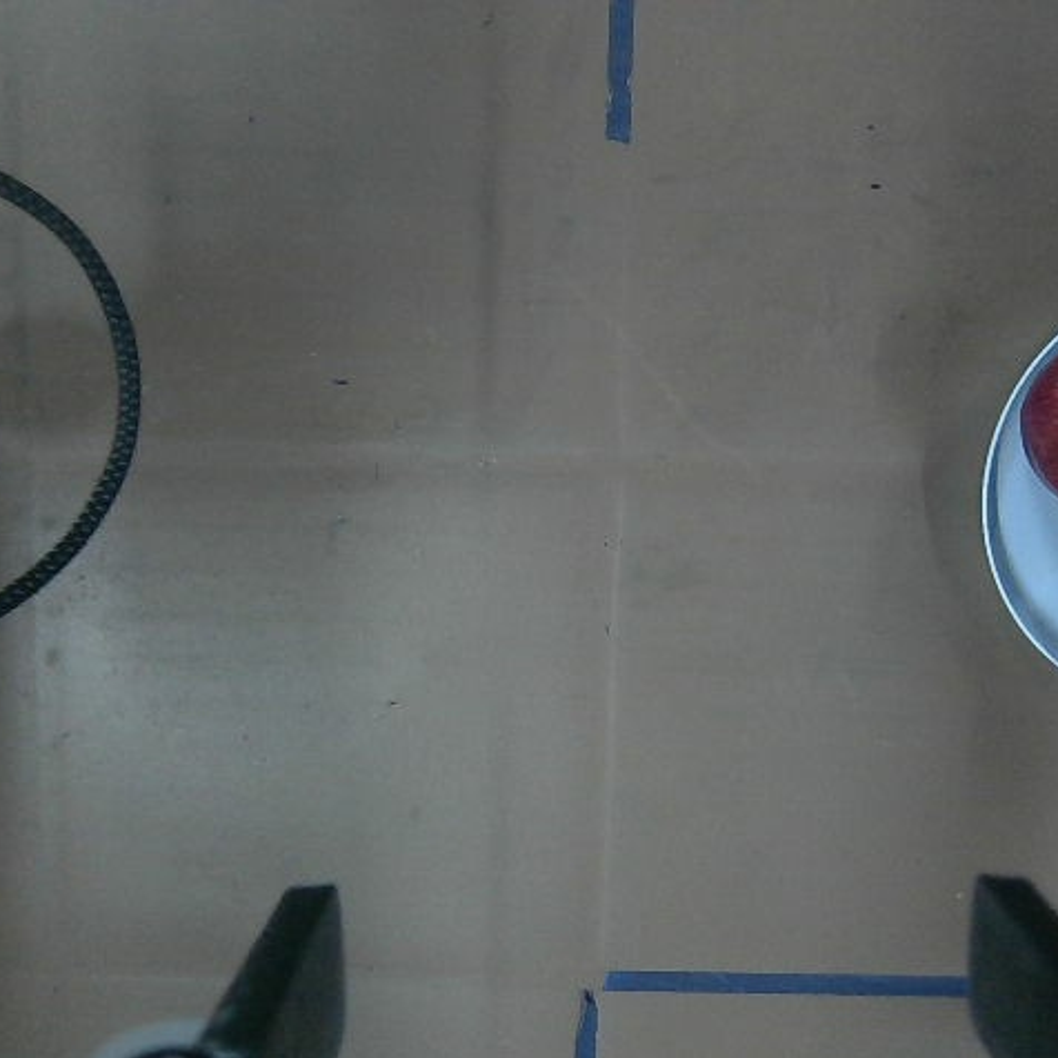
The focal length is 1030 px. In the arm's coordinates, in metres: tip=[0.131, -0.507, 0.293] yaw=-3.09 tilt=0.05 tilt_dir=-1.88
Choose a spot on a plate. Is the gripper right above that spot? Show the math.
Plate: pixel (1050, 554)
Spot straight below the gripper: (595, 632)
Error right in the image ≈ 0.196 m
Error up in the image ≈ 0.030 m
Image right, in the arm's axes = (cos(yaw), sin(yaw)) = (cos(-3.09), sin(-3.09)) = (-0.999, -0.052)
Image up, in the arm's axes = (-sin(yaw), cos(yaw)) = (0.052, -0.999)
Move = error right × image right + error up × image up = 0.196 × (-0.999, -0.052) + 0.030 × (0.052, -0.999) = (-0.194, -0.040) m
Target = tip + move = (0.131, -0.507) + (-0.194, -0.040) = (-0.063, -0.547) m
Distance to move = √((-0.194)² + (-0.040)²) = 0.198 m
Lined up (within 0.02 m)? 0.198 ≥ 0.02, so no
